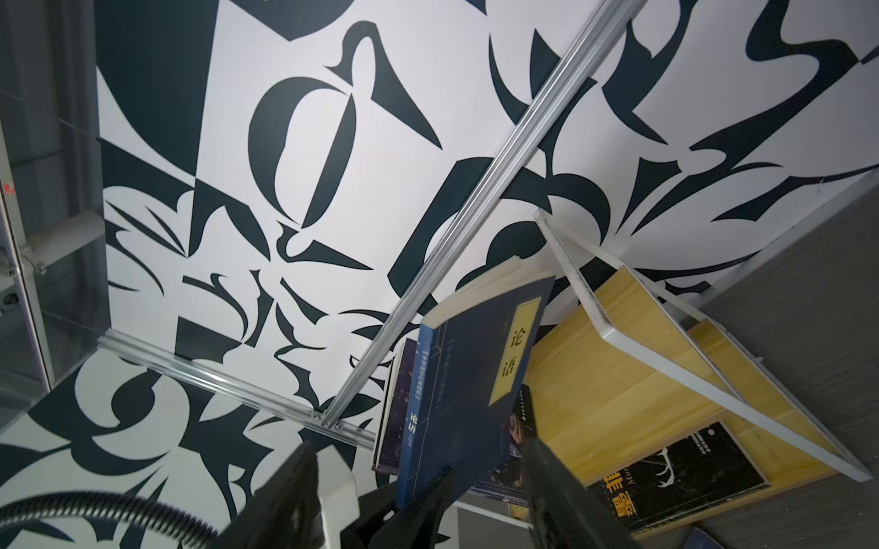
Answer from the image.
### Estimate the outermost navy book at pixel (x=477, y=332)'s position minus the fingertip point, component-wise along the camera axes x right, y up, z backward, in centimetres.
(3.6, 1.9, -9.4)

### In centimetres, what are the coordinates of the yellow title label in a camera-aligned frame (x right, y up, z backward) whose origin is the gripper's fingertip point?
(7.7, 2.8, -12.6)

